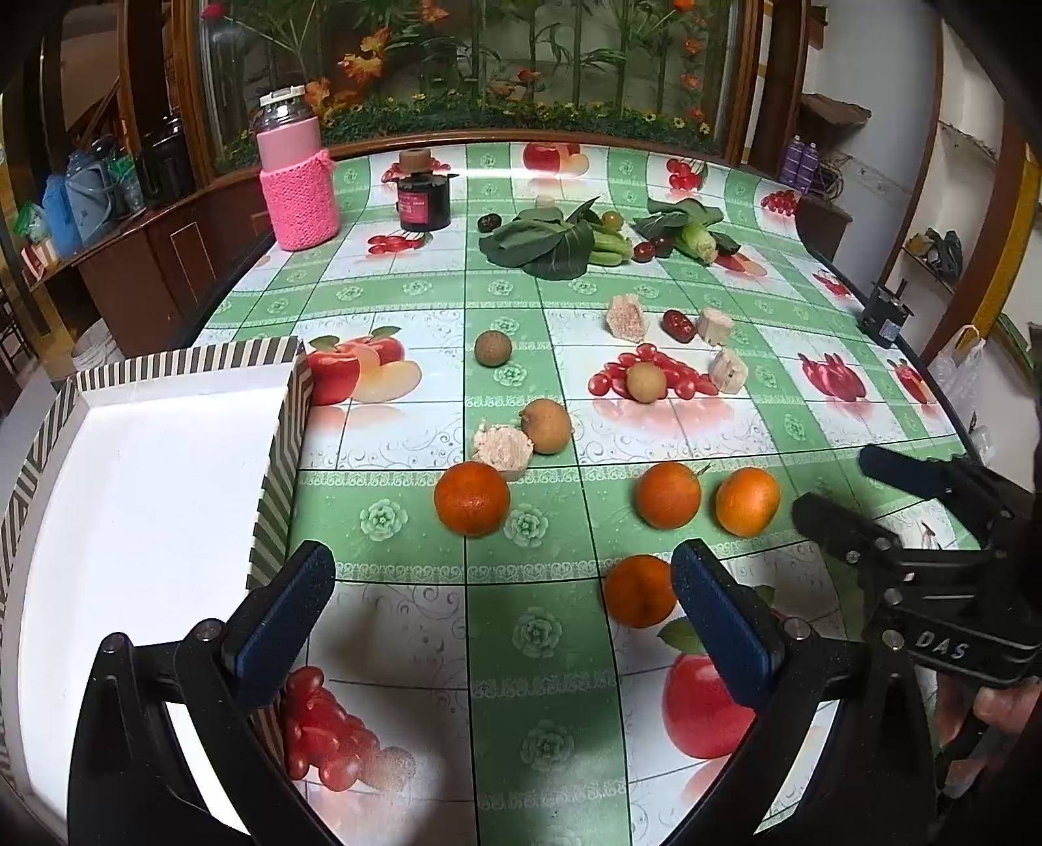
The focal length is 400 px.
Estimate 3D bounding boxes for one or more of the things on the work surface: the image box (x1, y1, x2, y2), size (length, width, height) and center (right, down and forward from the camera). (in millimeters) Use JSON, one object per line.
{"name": "orange fruit", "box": [434, 461, 510, 537], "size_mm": [29, 28, 25], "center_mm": [-21, 35, 171]}
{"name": "orange fruit", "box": [634, 461, 701, 530], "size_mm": [29, 25, 28], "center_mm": [66, 37, 175]}
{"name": "round brown fruit", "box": [519, 398, 571, 455], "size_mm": [22, 21, 23], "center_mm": [12, 5, 201]}

